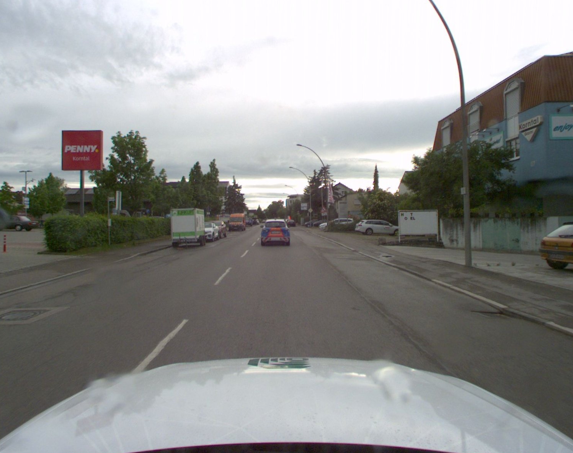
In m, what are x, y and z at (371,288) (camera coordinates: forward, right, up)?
(8.42, 1.87, -1.35)

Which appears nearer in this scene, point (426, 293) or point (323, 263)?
point (426, 293)

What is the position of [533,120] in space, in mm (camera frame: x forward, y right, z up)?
(23157, 15030, 6409)

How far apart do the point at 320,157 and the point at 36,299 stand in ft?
124

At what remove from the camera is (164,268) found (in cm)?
1231

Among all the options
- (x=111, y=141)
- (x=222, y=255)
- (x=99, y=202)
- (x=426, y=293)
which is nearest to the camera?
(x=426, y=293)

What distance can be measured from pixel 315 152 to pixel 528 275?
34.6 meters

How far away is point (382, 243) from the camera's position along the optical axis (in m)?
21.9

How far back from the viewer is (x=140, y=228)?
83.1ft

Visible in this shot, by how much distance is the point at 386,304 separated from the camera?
6.73 meters

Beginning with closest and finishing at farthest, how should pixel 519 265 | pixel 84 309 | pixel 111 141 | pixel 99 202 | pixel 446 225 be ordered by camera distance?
pixel 84 309
pixel 519 265
pixel 446 225
pixel 111 141
pixel 99 202

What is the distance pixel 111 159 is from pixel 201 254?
12030 millimetres

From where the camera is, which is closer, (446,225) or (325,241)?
(446,225)

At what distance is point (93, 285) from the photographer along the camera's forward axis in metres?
9.30

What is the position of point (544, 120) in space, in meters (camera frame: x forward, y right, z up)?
(22.38, 15.18, 6.20)

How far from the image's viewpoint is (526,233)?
879 inches

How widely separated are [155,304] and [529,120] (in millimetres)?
25622

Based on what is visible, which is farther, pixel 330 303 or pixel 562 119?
pixel 562 119

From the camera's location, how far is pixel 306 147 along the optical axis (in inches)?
1683

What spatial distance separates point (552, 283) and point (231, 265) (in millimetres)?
8799

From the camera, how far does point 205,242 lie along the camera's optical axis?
2394 cm

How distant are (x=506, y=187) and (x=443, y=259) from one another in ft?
52.8

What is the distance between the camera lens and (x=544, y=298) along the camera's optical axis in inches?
283
